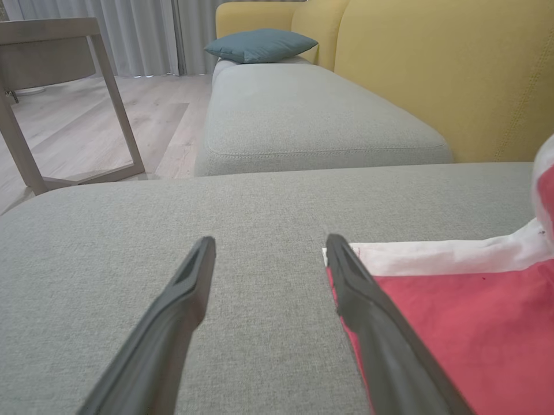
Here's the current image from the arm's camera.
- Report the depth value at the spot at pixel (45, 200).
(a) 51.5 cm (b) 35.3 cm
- b
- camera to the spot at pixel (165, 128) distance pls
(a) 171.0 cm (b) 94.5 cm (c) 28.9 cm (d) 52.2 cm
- a
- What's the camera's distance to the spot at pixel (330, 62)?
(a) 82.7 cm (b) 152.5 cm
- b
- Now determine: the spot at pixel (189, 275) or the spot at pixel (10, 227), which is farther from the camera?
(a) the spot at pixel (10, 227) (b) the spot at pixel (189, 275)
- a
